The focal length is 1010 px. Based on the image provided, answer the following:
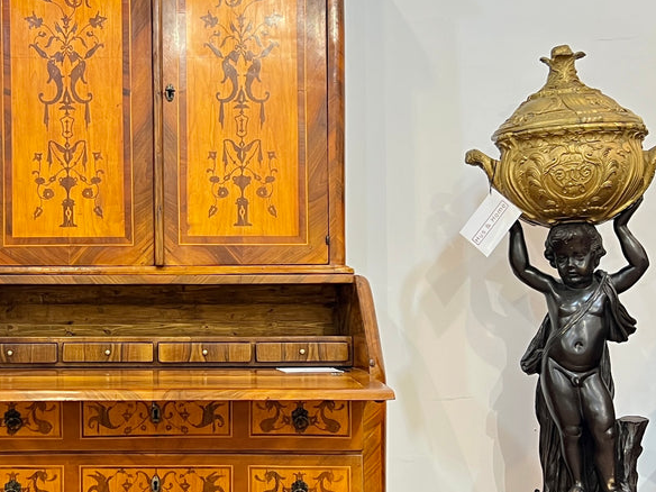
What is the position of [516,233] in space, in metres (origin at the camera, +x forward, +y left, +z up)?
(3.11, -0.54, 0.04)

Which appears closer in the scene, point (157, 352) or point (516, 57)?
point (157, 352)

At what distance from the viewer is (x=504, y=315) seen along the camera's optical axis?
11.5ft

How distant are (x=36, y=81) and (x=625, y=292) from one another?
2.02 metres

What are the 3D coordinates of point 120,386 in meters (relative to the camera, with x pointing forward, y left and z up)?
(2.47, 0.51, -0.35)

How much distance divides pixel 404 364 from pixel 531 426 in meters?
0.46

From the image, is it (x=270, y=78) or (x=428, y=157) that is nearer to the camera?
(x=270, y=78)

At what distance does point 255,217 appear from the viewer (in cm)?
294

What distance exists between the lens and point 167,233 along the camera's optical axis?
2.89 meters

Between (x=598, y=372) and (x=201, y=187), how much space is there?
1.24 m

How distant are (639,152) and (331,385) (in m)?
1.11

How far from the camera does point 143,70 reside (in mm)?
2898

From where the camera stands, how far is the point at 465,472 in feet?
11.4

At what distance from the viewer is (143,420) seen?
2.69 meters

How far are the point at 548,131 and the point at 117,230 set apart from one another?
48.3 inches

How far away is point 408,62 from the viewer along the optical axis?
3487 millimetres

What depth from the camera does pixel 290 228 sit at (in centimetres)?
295

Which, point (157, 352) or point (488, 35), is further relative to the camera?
point (488, 35)

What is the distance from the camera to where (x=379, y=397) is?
8.44 ft

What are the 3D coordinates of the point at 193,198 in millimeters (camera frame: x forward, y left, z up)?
(2909, 389, 137)

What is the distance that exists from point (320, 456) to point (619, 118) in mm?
1227
